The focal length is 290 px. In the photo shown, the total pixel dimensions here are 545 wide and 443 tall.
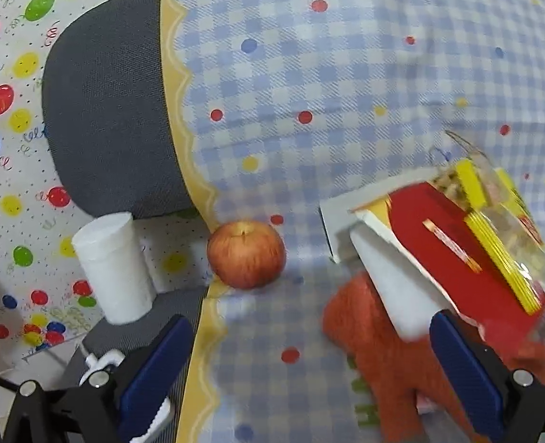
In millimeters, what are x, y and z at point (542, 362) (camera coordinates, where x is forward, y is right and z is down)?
(118, 180, 95)

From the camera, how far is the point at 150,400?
0.072 m

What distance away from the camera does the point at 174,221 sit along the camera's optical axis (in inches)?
19.07

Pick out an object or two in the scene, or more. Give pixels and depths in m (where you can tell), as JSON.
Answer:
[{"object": "cable", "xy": [157, 425]}, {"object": "white paper roll", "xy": [113, 267], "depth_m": 0.267}, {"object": "orange glove", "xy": [388, 368], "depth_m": 0.178}, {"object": "red apple", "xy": [246, 254], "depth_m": 0.286}, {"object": "torn red paper packet", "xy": [450, 258], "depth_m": 0.167}]

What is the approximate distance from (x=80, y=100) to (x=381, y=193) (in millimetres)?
352

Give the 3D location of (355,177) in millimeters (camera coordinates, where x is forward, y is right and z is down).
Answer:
(289, 84, -46)

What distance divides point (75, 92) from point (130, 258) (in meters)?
0.199

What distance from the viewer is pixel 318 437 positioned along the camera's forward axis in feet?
0.530

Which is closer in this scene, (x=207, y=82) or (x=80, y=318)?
(x=207, y=82)

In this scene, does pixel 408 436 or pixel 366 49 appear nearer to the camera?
pixel 408 436

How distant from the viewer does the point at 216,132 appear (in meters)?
0.272

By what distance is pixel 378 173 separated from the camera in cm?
28.7

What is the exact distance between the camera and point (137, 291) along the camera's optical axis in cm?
29.1

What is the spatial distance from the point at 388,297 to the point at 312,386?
0.296 ft

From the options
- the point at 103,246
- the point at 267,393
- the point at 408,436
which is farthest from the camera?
the point at 103,246

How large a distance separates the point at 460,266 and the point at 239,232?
0.214m

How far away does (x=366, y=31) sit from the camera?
226 millimetres

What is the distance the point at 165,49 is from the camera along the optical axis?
245 mm
